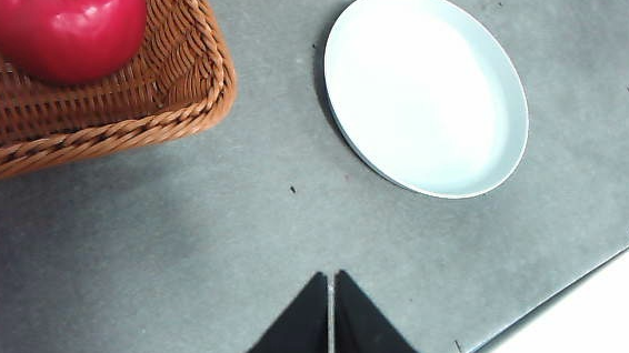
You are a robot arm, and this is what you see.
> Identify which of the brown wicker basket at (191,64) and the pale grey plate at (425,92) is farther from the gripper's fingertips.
the pale grey plate
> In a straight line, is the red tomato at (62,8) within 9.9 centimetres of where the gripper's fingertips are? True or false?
false
